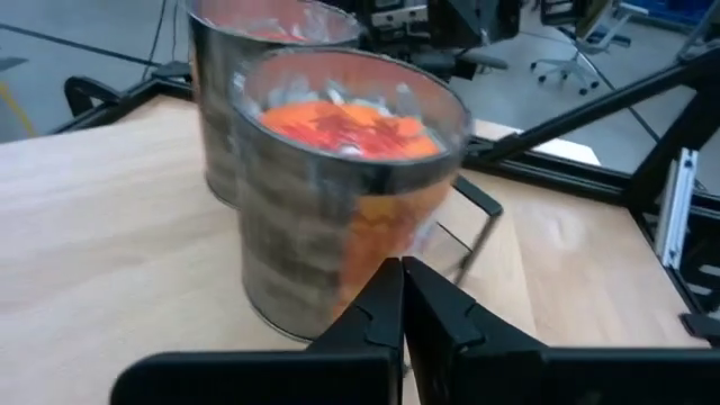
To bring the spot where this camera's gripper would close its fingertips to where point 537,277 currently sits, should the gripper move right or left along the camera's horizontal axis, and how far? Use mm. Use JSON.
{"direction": "right", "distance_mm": 183}

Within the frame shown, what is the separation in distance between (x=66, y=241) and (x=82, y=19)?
12.214 ft

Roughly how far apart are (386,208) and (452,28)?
10.04 inches

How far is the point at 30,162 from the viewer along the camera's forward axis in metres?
0.194

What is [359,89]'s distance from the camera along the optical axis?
0.478 ft

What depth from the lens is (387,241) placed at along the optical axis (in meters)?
0.108

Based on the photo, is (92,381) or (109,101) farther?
(109,101)

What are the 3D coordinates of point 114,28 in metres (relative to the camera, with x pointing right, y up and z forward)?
(-1.946, 1.393, 2.819)

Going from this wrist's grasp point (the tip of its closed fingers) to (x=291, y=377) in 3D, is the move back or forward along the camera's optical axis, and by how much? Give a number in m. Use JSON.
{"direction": "back", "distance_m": 0.074}

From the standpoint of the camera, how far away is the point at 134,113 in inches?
19.55

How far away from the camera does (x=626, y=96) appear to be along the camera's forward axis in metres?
0.459

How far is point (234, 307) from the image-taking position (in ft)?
0.496

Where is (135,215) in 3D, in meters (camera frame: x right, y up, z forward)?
(-0.113, -0.004, 0.180)

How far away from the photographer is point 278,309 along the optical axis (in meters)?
0.134

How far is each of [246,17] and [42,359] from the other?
0.171 metres

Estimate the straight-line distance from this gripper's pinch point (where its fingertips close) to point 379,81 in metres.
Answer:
0.076

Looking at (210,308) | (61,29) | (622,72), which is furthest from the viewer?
(622,72)

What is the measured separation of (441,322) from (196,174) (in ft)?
0.610

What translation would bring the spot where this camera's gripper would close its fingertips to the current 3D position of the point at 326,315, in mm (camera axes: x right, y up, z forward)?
(-23, -19, 19)

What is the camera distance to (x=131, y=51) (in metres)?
2.568

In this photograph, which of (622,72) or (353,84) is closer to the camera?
(353,84)

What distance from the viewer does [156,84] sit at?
1.760 feet

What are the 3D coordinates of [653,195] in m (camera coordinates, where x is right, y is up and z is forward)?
(0.422, 0.017, 0.523)

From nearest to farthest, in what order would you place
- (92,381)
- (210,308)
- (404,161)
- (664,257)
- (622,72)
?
(404,161) → (92,381) → (210,308) → (664,257) → (622,72)

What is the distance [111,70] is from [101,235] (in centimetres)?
286.0

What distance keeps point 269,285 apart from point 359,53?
0.093m

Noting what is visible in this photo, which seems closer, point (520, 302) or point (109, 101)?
point (520, 302)
